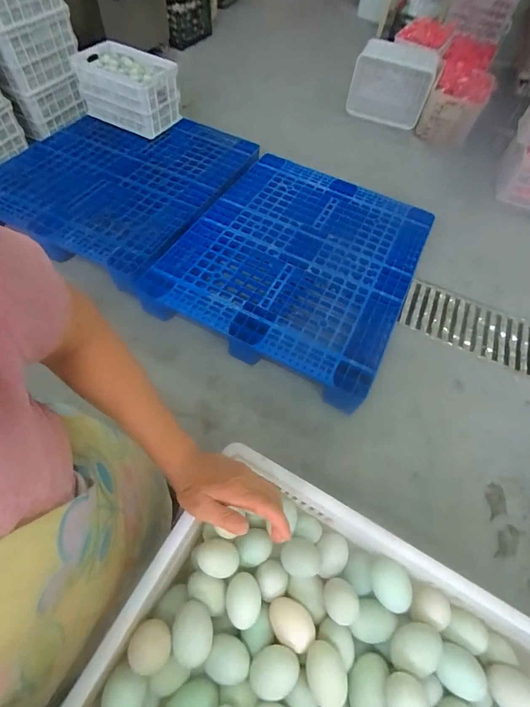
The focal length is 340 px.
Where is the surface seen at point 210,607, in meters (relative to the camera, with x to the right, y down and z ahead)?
(-0.067, 0.316, 0.419)

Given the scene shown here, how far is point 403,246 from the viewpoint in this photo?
5.196 feet

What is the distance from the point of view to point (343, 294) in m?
1.44

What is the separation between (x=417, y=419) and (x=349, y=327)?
428 mm

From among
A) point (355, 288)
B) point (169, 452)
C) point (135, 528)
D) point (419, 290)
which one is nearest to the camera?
point (169, 452)

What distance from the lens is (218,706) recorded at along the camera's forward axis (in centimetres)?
36.9

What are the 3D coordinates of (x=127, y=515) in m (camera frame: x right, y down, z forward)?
(-0.181, 0.214, 0.445)

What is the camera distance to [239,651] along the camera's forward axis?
1.302ft

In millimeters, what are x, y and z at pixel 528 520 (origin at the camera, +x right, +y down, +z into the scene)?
(910, 577, 1165)

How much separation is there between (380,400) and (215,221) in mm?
1100

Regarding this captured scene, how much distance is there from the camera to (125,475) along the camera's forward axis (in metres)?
0.47

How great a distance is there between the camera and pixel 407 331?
4.866 feet

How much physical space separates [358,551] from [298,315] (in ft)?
3.26

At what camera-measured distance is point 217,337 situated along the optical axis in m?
1.44

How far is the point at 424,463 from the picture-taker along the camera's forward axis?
1.22 meters

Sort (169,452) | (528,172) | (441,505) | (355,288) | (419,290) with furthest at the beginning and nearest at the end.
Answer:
(528,172), (419,290), (355,288), (441,505), (169,452)

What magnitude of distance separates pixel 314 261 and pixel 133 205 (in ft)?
3.01

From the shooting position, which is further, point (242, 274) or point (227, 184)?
point (227, 184)

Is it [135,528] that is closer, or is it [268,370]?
[135,528]

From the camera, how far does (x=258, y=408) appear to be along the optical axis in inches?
53.62

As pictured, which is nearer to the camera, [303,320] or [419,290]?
[303,320]

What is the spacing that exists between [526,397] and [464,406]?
1.005 ft

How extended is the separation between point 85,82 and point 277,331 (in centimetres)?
169.2
